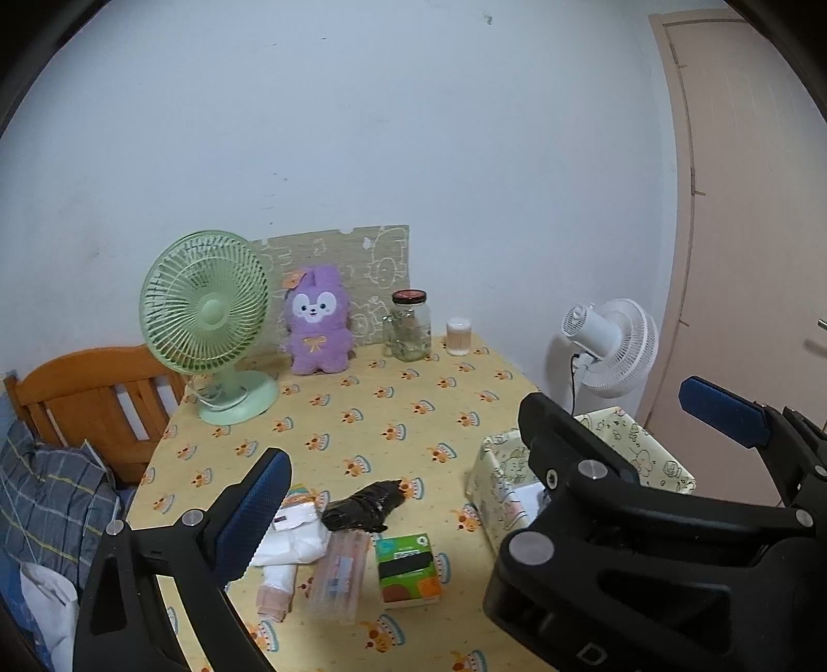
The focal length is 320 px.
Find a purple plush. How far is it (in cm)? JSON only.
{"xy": [317, 326], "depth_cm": 60.3}
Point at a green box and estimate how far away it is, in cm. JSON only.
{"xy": [409, 569], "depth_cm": 24.7}
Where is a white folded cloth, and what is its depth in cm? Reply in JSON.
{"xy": [295, 540], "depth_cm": 24.8}
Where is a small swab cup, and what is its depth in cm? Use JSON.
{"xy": [459, 336], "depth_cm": 68.5}
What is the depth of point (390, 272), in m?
0.704
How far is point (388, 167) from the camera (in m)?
0.597
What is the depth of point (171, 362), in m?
0.362
